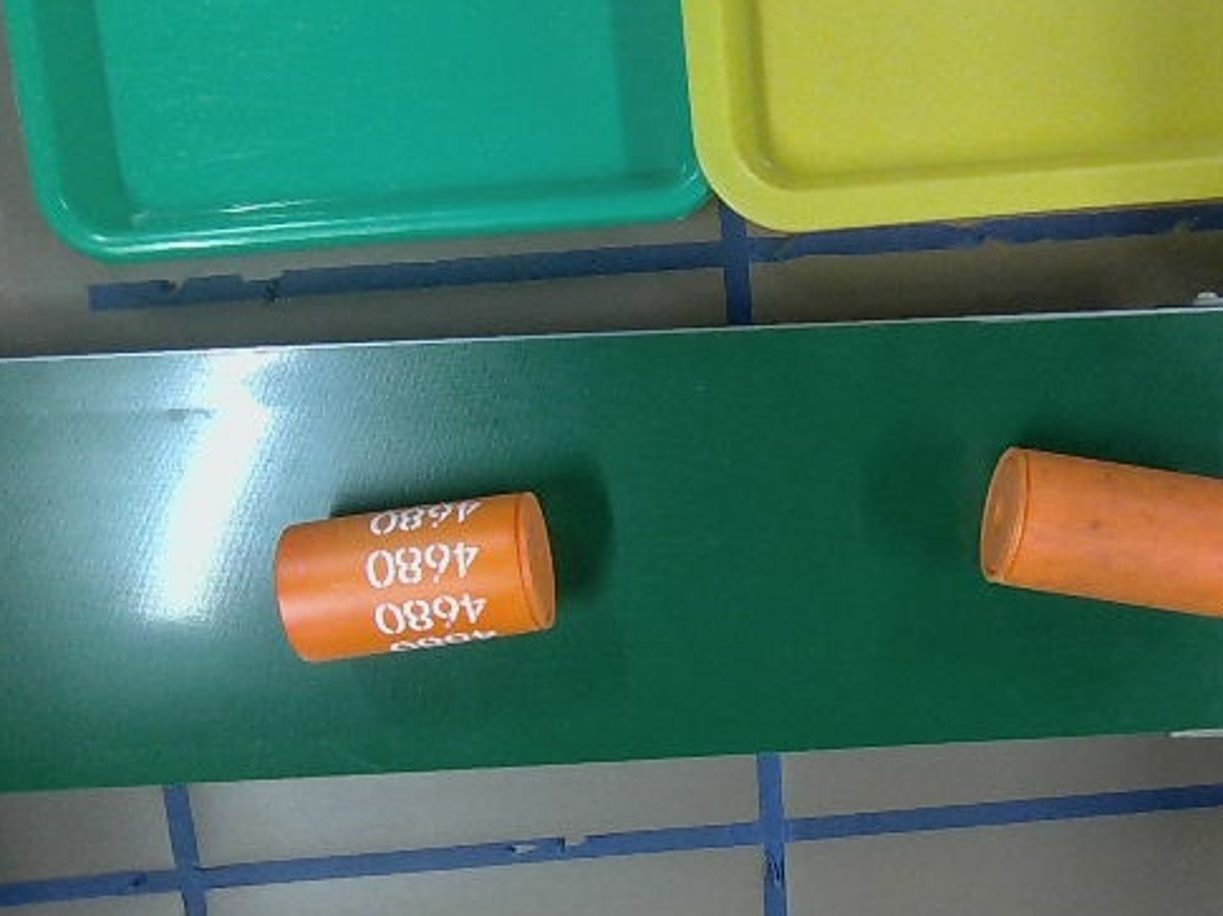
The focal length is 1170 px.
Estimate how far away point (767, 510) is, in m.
0.404
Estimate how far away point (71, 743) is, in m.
0.409
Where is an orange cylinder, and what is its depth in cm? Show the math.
Pixel: (1083, 528)
Edge pixels: (1112, 602), (1133, 467)
Span in the image = sqrt((1133 - 1112)^2 + (602 - 467)^2) = 137 px
Physical span: about 4.5 cm
Distance = focal length * physical span / span in the image = 1170 * 4.5 / 137 = 38.4 cm
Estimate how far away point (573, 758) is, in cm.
41.5
